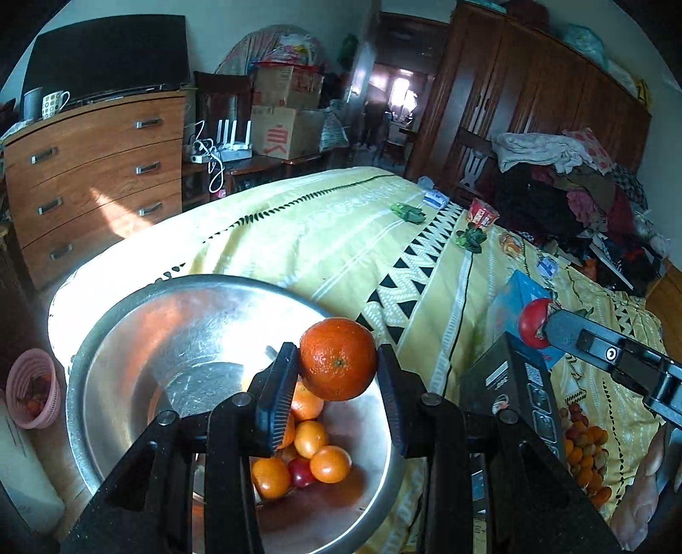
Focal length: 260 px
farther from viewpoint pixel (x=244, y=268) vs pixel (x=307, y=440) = pixel (x=244, y=268)
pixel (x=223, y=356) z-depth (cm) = 26.9
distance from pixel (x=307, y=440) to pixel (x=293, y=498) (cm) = 6.0
